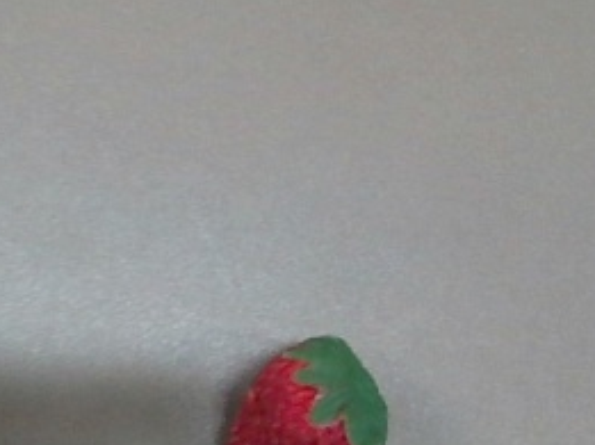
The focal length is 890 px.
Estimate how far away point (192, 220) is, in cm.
21.7
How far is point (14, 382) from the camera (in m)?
0.201
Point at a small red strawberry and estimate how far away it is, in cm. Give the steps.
Location: (311, 421)
Endpoints: (248, 395), (387, 421)
Apparent size = √((387 − 248)² + (421 − 395)²) = 141 px
True size ≈ 3.1 cm
Depth = focal length × true size ÷ apparent size = 890 × 3.1 ÷ 141 = 19.6 cm
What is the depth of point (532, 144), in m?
0.242
